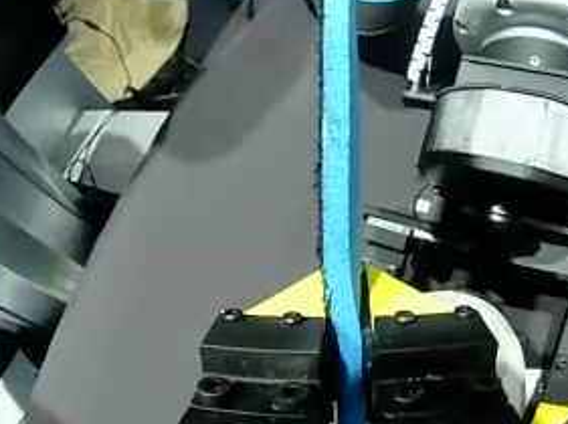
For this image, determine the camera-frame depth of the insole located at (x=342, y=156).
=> 96 millimetres.
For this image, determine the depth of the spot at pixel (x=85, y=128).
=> 1059 millimetres.
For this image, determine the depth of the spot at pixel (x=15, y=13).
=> 830 millimetres.
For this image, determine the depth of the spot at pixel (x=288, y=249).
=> 309 millimetres.
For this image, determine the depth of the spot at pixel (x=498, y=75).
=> 155 millimetres.
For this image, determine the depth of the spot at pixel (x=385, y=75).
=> 347 millimetres.
